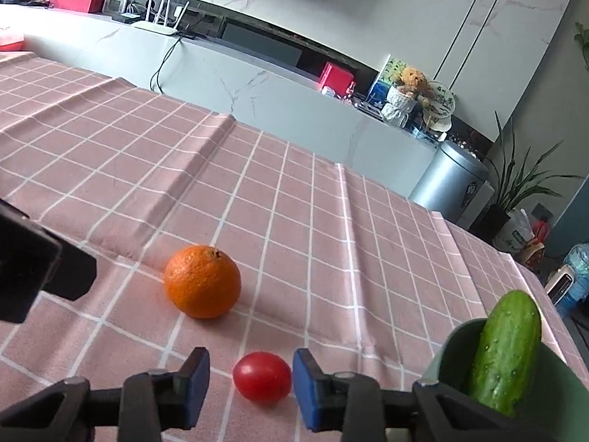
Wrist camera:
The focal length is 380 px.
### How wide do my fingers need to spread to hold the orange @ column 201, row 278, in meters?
0.043 meters.

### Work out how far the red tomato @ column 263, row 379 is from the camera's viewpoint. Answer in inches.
7.2 inches.

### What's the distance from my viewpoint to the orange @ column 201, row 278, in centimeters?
20.6 centimeters.

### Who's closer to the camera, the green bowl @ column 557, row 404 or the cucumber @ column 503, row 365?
The cucumber.

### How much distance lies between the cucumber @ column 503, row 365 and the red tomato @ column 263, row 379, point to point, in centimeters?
12.0 centimeters.

